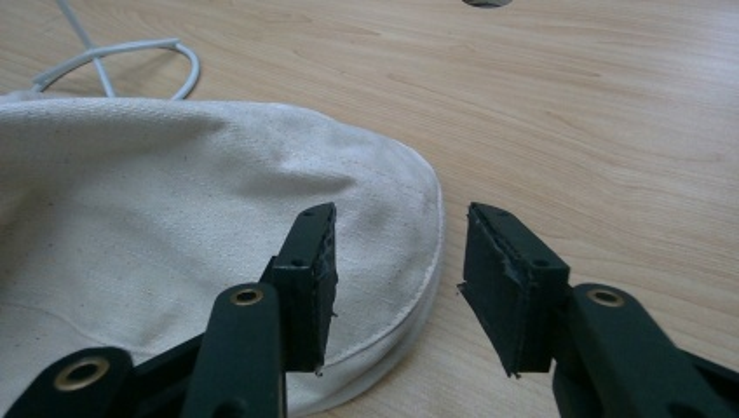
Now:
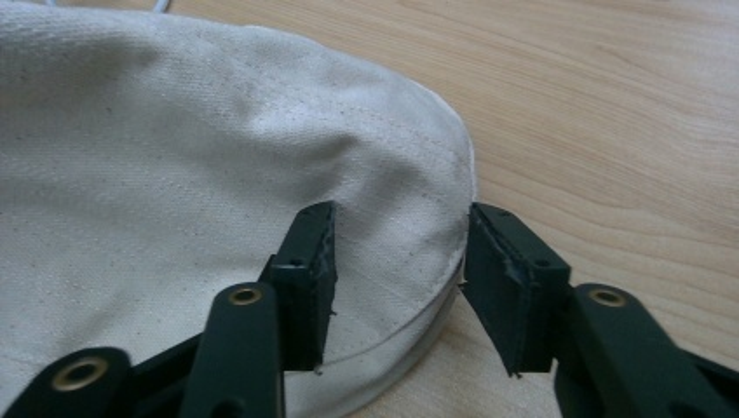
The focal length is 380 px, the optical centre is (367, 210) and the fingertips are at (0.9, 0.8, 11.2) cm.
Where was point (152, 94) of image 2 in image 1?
[217, 148]
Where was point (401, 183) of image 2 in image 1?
[387, 215]
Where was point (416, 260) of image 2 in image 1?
[401, 274]
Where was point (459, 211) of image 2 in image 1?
[428, 236]
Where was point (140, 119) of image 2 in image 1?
[204, 165]
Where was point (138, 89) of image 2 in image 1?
[208, 145]
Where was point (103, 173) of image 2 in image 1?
[168, 204]
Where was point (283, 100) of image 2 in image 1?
[303, 152]
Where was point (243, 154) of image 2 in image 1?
[271, 191]
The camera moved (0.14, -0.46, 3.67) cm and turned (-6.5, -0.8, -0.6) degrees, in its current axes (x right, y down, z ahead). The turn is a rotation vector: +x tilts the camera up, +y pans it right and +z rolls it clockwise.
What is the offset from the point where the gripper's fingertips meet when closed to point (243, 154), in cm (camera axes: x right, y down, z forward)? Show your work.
Match in image 1: (271, 191)
Lens distortion: small
Corrected for the turn = (271, 191) rotated by (6.5, 0.8, 0.6) degrees = (276, 146)
Disparity in x = 276 - 243 = 33 px
Pixels from centre = 276 - 367 = -91 px
Depth = (focal length · move right - pixels from centre · move ahead) / disparity = (380 · 0.14 - (-91) · 3.67) / 33 = (53.2 - (-333.97)) / 33 = 387.17 / 33 = 11.7 cm
Right of the camera = (x - centre x) · depth / focal length = (243 - 367) · 11.7 / 380 = -3.8 cm
Down from the camera = (y - centre y) · depth / focal length = (154 - 210) · 11.7 / 380 = -1.7 cm
Offset = (right, down, depth) - fingertips = (-3.8, -1.7, 11.7) - (0.9, 0.8, 11.2) = (-4.7, -2.5, 0.5) cm
If I closed now, would that point be between the fingertips? no
